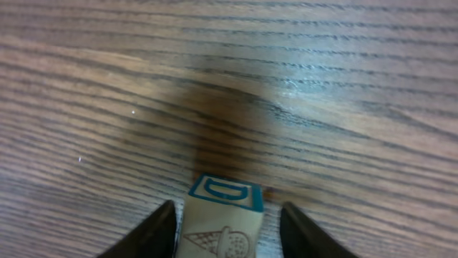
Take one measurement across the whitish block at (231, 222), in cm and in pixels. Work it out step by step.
True span ≈ 2.8 cm
Edge pixels: (183, 214), (260, 227)
Apparent span = √((260 − 183)² + (227 − 214)²) = 78 px
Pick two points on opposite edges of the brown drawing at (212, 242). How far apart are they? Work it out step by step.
True span ≈ 2.1 cm
Edge pixels: (191, 242), (249, 242)
Apparent span = 249 − 191 = 58 px
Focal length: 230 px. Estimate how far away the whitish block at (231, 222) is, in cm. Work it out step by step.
Depth = focal length × true span ÷ apparent span = 230 × 2.8 ÷ 78 = 8.3 cm
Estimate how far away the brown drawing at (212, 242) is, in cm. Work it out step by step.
Depth = focal length × true span ÷ apparent span = 230 × 2.1 ÷ 58 = 8.3 cm
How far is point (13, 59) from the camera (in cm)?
11.6
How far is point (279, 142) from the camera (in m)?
0.11
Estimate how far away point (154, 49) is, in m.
0.11
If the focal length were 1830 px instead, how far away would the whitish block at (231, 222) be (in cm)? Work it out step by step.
Depth = focal length × true span ÷ apparent span = 1830 × 2.8 ÷ 78 = 65.7 cm
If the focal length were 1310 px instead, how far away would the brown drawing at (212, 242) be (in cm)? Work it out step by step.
Depth = focal length × true span ÷ apparent span = 1310 × 2.1 ÷ 58 = 47.4 cm
